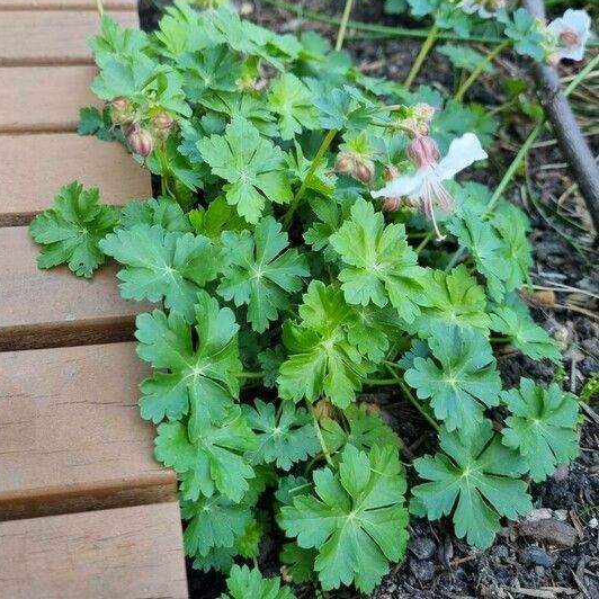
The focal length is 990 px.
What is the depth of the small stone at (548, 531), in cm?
44.8
